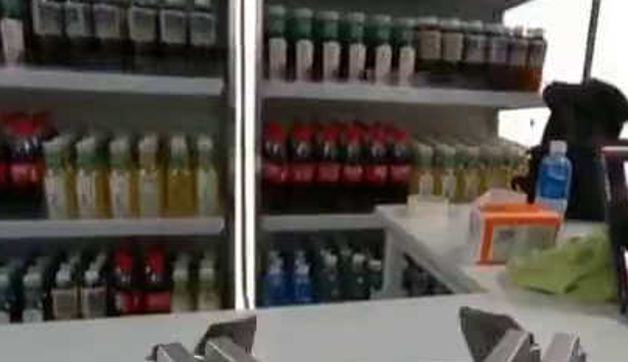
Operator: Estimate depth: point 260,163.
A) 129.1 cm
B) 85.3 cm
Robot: A)
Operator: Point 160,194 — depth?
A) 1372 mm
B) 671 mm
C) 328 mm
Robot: A)
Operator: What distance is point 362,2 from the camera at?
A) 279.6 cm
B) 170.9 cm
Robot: B)
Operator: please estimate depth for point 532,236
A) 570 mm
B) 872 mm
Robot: B)
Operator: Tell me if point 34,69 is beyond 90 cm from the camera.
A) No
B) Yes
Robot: B)
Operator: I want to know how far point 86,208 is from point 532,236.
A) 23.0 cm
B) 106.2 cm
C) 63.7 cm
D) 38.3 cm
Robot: B)
